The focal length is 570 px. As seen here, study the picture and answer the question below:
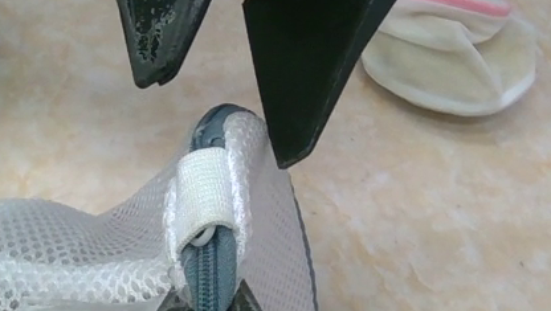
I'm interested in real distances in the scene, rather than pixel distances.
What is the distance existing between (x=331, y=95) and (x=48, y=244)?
3.86 inches

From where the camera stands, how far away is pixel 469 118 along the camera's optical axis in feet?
1.81

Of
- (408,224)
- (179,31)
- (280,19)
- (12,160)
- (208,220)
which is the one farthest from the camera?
(408,224)

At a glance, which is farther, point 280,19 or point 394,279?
point 394,279

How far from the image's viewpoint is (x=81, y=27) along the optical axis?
0.52 meters

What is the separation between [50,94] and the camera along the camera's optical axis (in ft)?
1.50

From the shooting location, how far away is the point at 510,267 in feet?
1.46

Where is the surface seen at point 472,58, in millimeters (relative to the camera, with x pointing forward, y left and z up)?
(506, -164, 80)

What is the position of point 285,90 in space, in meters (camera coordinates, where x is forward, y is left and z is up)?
(0.193, -0.003, 0.021)

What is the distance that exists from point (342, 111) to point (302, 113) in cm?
33.8

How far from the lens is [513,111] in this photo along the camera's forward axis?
0.57 metres

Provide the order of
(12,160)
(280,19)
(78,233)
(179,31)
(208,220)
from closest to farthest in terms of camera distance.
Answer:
(208,220)
(179,31)
(78,233)
(280,19)
(12,160)

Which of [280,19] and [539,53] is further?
[539,53]

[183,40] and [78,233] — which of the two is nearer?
[183,40]

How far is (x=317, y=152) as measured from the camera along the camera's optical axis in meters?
0.48

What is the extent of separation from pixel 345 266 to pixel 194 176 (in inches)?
11.90

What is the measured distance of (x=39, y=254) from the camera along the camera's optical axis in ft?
0.53

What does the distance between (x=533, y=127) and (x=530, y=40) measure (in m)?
0.08

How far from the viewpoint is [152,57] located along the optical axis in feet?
0.46

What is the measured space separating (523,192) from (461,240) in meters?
0.09

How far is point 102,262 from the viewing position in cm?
15.8

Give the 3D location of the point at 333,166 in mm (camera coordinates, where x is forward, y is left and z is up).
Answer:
(472, -46, -9)

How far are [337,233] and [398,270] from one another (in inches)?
2.01
